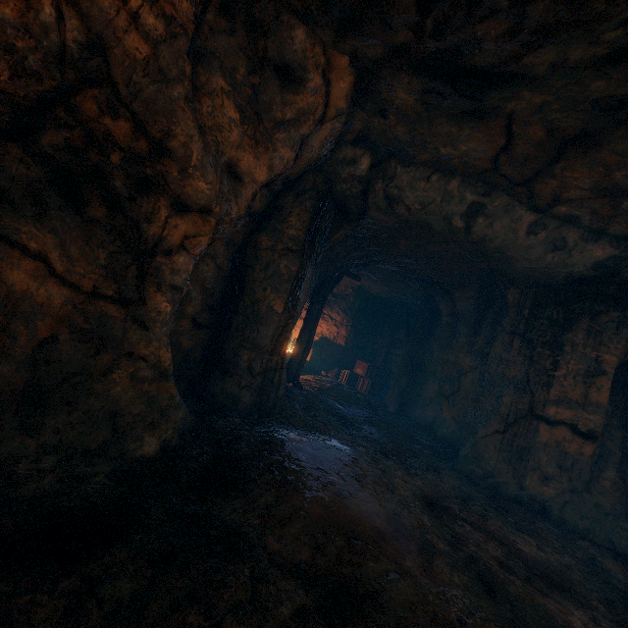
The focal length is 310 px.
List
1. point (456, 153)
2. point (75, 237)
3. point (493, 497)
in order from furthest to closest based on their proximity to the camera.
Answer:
point (493, 497) > point (456, 153) > point (75, 237)

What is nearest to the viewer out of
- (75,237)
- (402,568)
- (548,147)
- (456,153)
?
(402,568)

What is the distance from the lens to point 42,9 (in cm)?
212

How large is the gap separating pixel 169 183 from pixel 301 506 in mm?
3545

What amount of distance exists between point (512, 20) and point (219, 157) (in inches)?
123

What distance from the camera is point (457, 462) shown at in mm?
6777

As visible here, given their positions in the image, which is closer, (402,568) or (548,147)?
(402,568)

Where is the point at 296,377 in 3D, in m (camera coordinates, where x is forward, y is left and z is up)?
(10.31, 0.56, -2.08)

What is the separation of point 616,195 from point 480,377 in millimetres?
4979

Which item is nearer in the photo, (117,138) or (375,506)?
(117,138)

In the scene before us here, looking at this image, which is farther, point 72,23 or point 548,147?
point 548,147

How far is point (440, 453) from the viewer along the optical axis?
7691mm

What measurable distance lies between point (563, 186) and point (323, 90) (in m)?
4.05

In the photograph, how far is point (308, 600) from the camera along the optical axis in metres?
2.08

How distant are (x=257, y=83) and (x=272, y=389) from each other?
15.9 ft

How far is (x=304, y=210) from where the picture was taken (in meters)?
5.80

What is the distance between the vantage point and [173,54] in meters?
2.80

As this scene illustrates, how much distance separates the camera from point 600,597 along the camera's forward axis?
3.57m

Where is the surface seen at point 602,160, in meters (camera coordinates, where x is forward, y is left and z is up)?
(4.28, -3.94, 2.09)

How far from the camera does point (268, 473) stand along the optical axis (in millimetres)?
3385

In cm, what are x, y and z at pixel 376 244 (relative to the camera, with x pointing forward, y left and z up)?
(834, -165, 184)

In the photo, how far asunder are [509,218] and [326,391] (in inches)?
299

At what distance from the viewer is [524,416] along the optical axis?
6.11 metres
